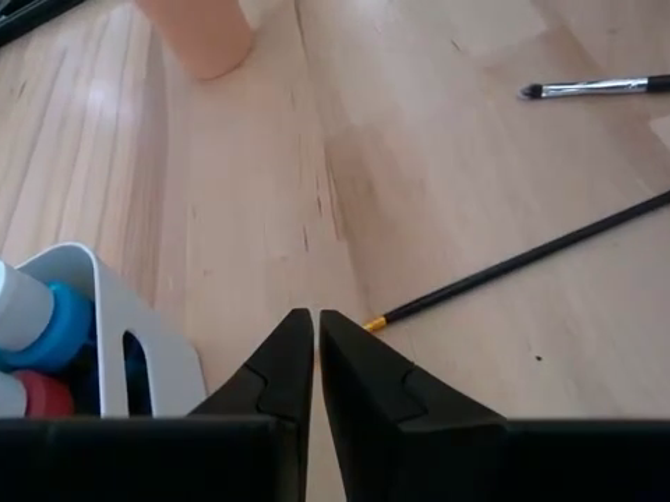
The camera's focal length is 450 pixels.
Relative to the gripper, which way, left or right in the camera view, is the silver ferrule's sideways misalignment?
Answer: right
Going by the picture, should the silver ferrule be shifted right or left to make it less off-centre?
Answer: left
